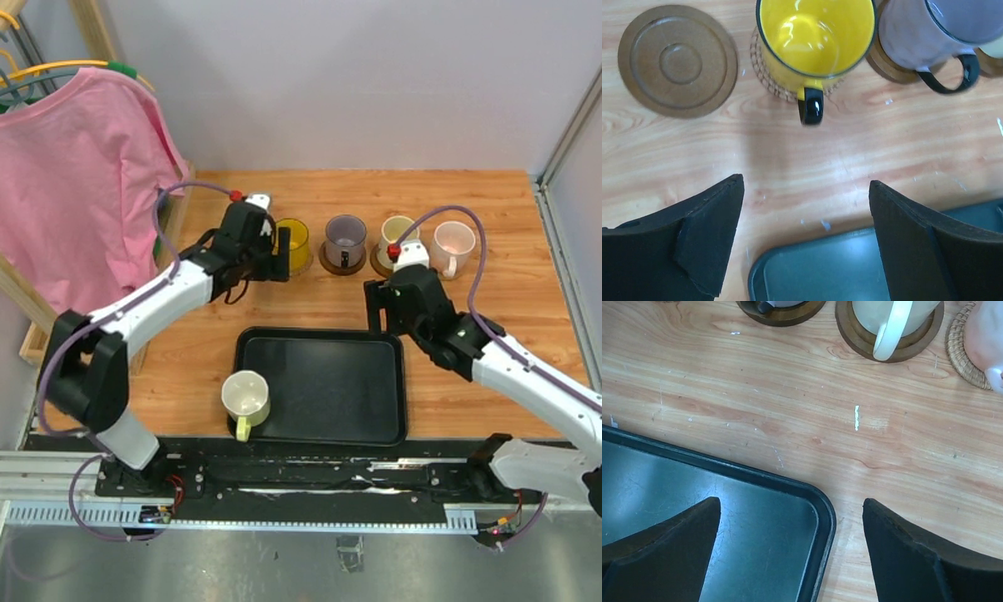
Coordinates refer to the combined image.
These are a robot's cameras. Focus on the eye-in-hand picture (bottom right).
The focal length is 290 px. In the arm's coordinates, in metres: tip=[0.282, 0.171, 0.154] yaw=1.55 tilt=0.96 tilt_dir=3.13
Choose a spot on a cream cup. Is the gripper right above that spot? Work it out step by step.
Cream cup: at (892, 309)
Where the gripper would land: (796, 501)
Error right in the picture ≈ 0.072 m
Error up in the picture ≈ 0.145 m
Picture right, in the arm's axes = (cos(yaw), sin(yaw)) = (cos(1.55), sin(1.55)) = (0.021, 1.000)
Picture up, in the arm's axes = (-sin(yaw), cos(yaw)) = (-1.000, 0.021)
Move = error right * picture right + error up * picture up = 0.072 * (0.021, 1.000) + 0.145 * (-1.000, 0.021) = (-0.143, 0.075) m
Target = tip + move = (0.282, 0.171) + (-0.143, 0.075) = (0.139, 0.246) m
Distance to move = sqrt((-0.143)^2 + 0.075^2) = 0.161 m
Lined up (within 0.02 m)? 0.161 >= 0.02, so no
